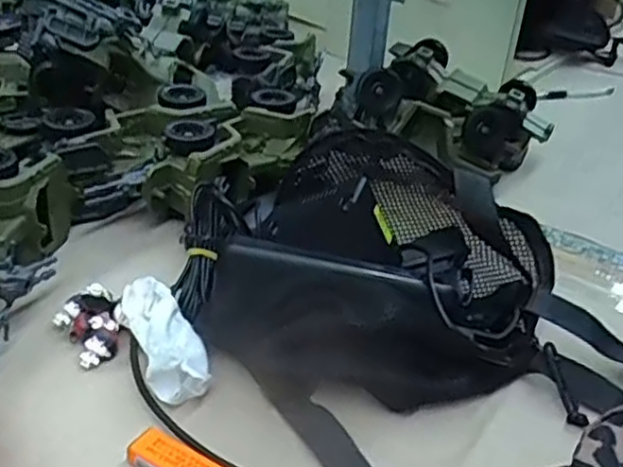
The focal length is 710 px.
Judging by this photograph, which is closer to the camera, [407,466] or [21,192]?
[407,466]

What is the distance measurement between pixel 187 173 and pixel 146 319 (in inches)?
6.23

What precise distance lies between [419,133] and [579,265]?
0.687 ft

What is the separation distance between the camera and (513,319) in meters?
0.493

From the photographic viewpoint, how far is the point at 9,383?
44.6cm

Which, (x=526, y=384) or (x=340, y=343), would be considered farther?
(x=526, y=384)

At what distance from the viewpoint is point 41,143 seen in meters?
0.629

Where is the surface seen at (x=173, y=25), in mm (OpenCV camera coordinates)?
(-172, -258, 889)

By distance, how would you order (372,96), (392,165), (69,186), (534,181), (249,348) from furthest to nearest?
(534,181) → (372,96) → (69,186) → (392,165) → (249,348)

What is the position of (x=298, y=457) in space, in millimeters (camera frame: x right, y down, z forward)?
(-8, 131, 413)

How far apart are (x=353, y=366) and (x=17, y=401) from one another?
8.23 inches

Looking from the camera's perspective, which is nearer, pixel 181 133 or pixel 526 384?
pixel 526 384

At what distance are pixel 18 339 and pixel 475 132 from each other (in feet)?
1.557

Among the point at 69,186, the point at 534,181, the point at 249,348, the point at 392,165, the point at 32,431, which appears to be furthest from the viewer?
the point at 534,181

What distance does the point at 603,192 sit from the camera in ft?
2.762

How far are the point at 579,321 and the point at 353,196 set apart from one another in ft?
0.587

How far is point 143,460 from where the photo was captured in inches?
15.31

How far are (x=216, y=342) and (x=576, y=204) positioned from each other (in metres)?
0.522

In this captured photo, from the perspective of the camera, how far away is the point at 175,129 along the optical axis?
62.4cm

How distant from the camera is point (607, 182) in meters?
0.846

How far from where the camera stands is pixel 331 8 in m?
1.281

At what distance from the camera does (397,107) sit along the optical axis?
28.69 inches

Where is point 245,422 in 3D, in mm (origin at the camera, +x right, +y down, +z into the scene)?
(-41, 116, 433)
